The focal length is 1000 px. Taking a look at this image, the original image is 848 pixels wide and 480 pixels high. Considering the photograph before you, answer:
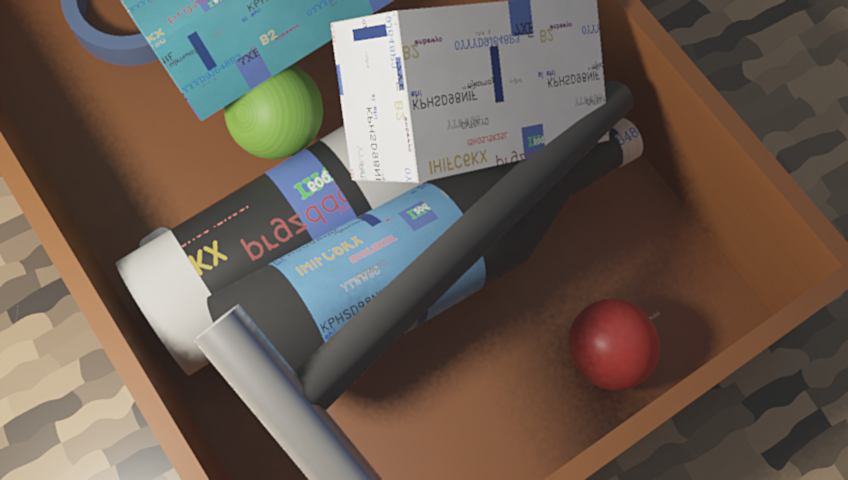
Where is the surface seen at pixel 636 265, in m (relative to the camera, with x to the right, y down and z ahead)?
(0.152, 0.018, 0.720)

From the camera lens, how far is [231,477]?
2.190 ft

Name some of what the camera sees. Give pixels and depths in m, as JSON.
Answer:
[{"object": "box", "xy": [464, 84], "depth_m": 0.567}]

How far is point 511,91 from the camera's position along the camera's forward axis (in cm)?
59.0

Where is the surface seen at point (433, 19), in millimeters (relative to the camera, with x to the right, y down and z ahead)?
(5, -121, 550)

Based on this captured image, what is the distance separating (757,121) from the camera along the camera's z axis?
763 mm

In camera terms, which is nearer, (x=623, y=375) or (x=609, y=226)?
(x=623, y=375)

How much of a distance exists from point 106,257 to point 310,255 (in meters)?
0.21

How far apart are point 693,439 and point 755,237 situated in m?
0.14

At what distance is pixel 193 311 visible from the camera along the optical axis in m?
0.62

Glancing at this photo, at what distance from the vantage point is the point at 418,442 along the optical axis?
0.68 meters

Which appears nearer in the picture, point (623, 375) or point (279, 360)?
point (279, 360)

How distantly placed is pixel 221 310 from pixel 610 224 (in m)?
0.31

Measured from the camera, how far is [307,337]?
1.829 ft

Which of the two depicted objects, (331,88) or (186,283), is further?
(331,88)

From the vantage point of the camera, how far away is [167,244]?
63.5 cm

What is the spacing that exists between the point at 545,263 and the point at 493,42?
0.650ft

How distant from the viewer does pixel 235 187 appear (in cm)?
73.5
